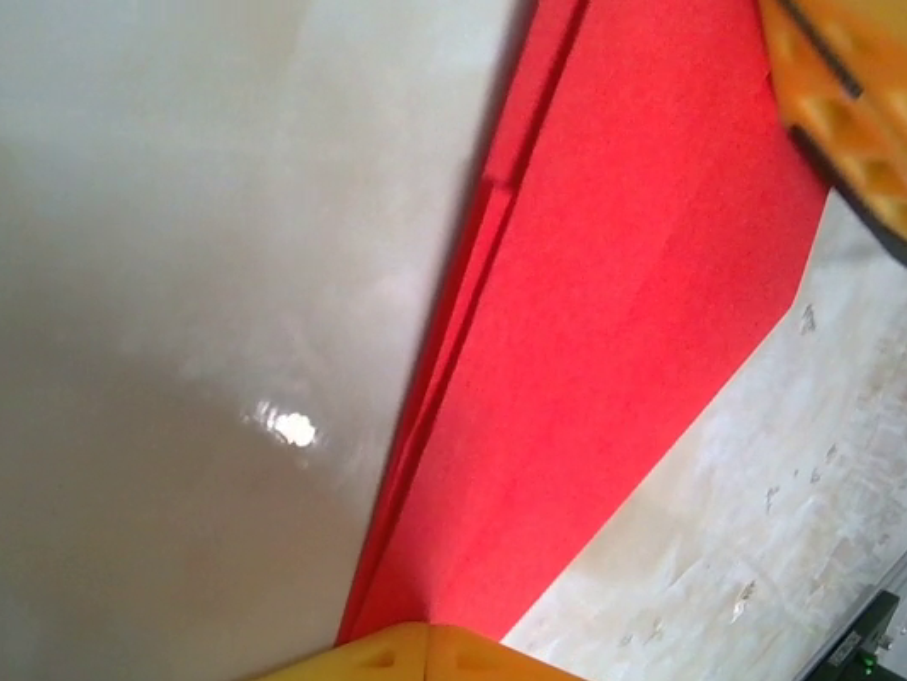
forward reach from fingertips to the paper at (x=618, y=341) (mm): 26
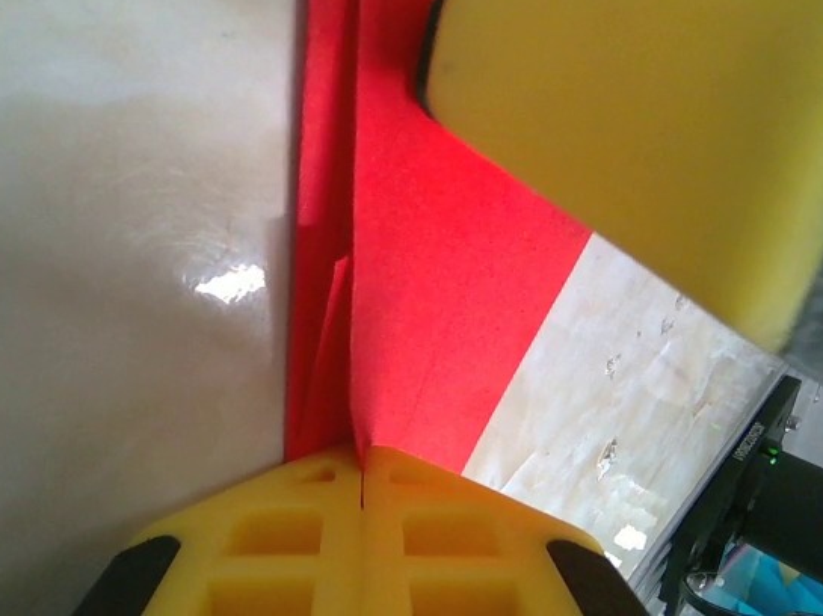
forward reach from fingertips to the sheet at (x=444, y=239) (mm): 16
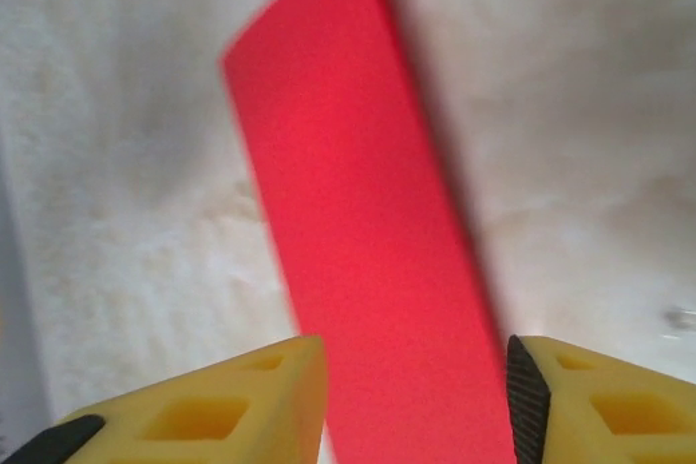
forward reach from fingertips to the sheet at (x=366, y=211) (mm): 72
